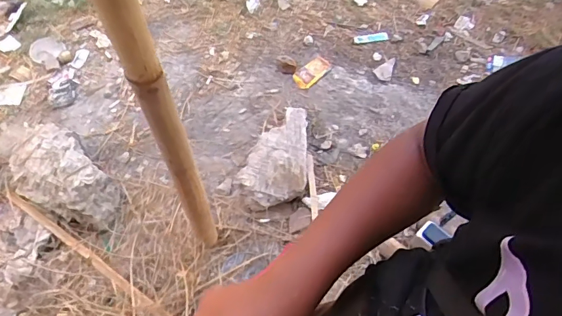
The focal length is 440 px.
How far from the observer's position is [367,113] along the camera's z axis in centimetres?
105.5

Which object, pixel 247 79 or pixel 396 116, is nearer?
pixel 396 116

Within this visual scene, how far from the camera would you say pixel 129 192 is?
3.209 feet

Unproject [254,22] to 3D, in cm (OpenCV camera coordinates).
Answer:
(-7.7, -39.5, 127.4)

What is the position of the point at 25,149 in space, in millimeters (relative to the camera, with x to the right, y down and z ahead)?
(-565, -20, 970)

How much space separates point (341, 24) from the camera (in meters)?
1.259

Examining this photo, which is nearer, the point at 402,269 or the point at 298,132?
the point at 402,269

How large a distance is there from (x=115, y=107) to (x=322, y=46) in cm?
58.1

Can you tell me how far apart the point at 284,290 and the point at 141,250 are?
559 millimetres

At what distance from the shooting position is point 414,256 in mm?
437

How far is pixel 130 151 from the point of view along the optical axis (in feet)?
3.395

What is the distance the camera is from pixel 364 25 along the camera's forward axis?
4.139 feet

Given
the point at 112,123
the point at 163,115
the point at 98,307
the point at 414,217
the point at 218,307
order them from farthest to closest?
the point at 112,123 → the point at 98,307 → the point at 163,115 → the point at 414,217 → the point at 218,307

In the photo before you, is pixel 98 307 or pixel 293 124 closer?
pixel 98 307

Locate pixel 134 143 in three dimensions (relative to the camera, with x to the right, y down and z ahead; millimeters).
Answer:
(-351, -36, 1053)

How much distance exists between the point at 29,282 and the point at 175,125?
0.518 m

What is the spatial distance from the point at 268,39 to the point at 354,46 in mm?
243

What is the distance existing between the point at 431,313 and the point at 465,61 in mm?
941

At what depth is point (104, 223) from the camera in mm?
921

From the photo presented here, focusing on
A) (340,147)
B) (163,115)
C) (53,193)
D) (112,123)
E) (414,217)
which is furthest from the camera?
(112,123)

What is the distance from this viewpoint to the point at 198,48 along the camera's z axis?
1249mm

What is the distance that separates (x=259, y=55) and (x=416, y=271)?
912 millimetres

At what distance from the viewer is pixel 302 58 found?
3.920 feet
